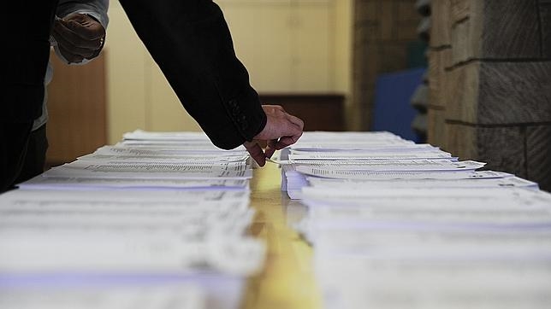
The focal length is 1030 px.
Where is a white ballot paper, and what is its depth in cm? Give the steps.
Position in the image: (423, 183)
Edges: (308, 183), (536, 183)
Span in the image = 536 - 308 = 228 px
Real span ≈ 29.0 cm
Distance = focal length × real span / span in the image = 1030 × 29.0 / 228 = 131.0 cm
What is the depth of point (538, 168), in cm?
192.7
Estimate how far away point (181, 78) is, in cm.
131.6
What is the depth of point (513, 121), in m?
1.929
